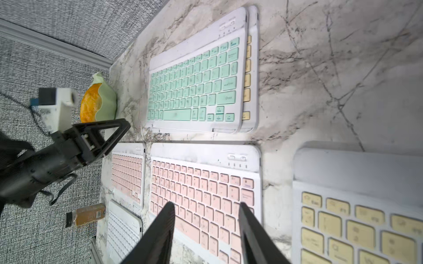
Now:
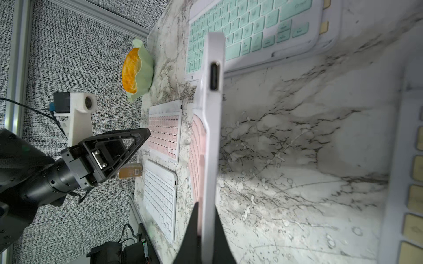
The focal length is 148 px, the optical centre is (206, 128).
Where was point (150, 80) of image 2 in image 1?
[113, 115]
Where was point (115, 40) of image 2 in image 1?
[73, 70]
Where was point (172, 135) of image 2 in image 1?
[136, 179]
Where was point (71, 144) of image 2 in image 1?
moved
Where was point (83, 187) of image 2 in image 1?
moved
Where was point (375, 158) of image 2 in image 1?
[284, 224]
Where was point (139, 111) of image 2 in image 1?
hidden
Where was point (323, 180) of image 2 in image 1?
hidden
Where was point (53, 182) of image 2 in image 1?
moved
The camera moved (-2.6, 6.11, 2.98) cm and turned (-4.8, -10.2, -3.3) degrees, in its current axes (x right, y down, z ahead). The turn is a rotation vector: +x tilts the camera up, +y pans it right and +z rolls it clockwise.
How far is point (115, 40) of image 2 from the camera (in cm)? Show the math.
Same point in image 1: (73, 70)
Lens distortion: small, but non-square pixels can throw off triangulation
Estimated depth ≈ 68.3 cm
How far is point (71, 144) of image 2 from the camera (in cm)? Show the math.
Same point in image 1: it moved, so can't triangulate
Estimated depth ≈ 22.3 cm
